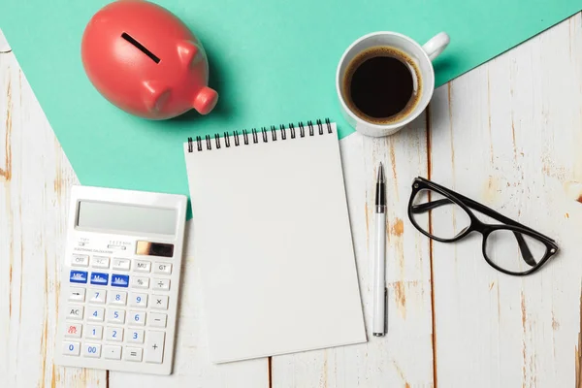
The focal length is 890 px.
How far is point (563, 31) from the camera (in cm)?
78.1
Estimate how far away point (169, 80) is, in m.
0.689
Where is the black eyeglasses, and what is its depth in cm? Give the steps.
Location: (461, 222)
Opposite edges: (410, 197), (546, 259)
Size in pixels = √((546 − 410)² + (259 − 197)²) = 149 px
Real size ≈ 13.1 cm
Depth = focal length × real size ÷ size in pixels = 890 × 13.1 ÷ 149 = 78.2 cm
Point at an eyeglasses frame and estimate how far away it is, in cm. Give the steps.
Location: (480, 225)
Opposite edges: (412, 192), (550, 256)
Size in pixels = √((550 − 412)² + (256 − 192)²) = 152 px
Real size ≈ 13.1 cm
Depth = focal length × real size ÷ size in pixels = 890 × 13.1 ÷ 152 = 76.7 cm
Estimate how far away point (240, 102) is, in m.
0.775
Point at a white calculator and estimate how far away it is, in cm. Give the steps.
Location: (120, 279)
Opposite edges: (111, 369), (128, 190)
Size in pixels = √((128 − 111)² + (369 − 190)²) = 180 px
Real size ≈ 15.3 cm
Depth = focal length × real size ÷ size in pixels = 890 × 15.3 ÷ 180 = 75.7 cm
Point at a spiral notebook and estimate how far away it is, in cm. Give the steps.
Location: (274, 241)
Opposite edges: (258, 130), (287, 351)
Size in pixels = √((287 − 258)² + (351 − 130)²) = 223 px
Real size ≈ 19.4 cm
Depth = focal length × real size ÷ size in pixels = 890 × 19.4 ÷ 223 = 77.4 cm
